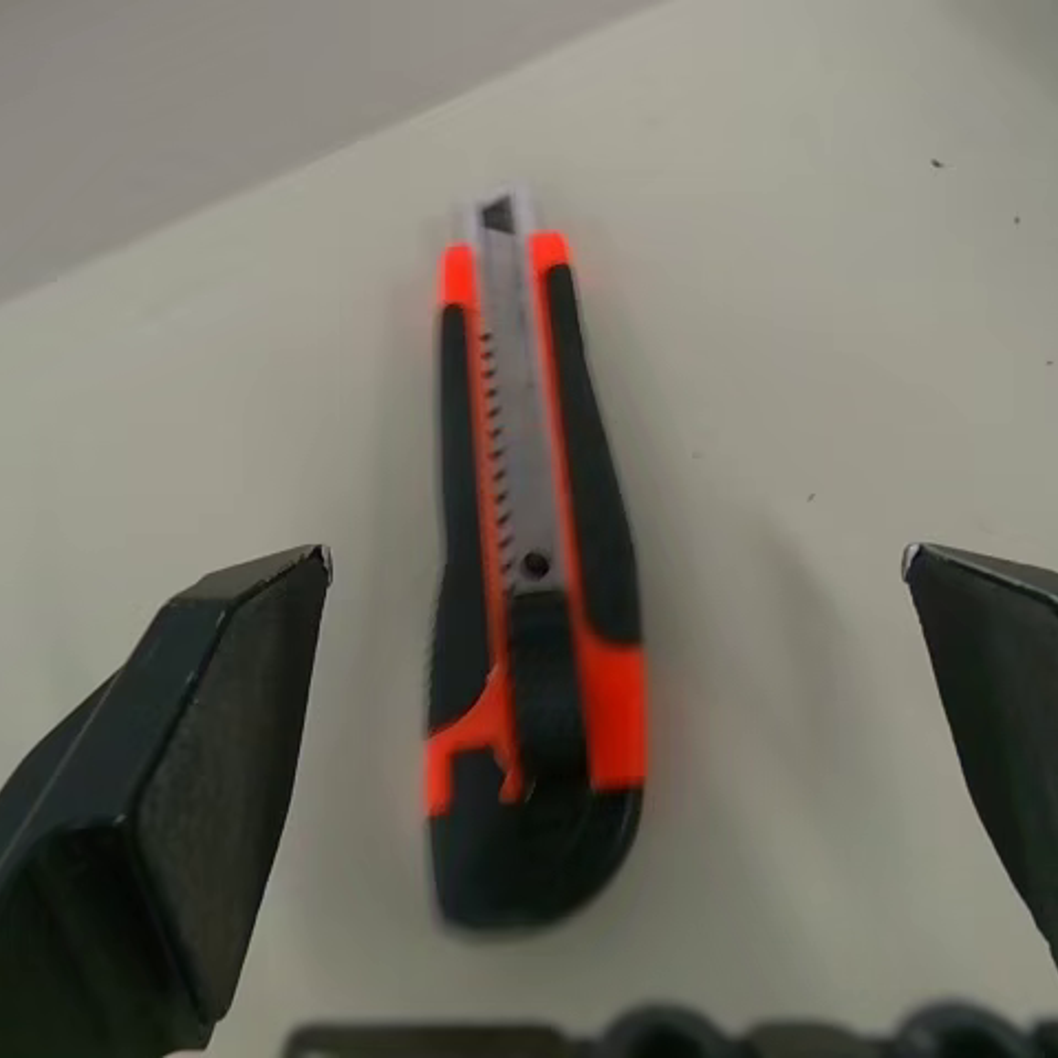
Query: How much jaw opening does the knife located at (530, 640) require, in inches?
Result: About 1.3 in
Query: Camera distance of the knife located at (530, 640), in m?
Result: About 0.140 m
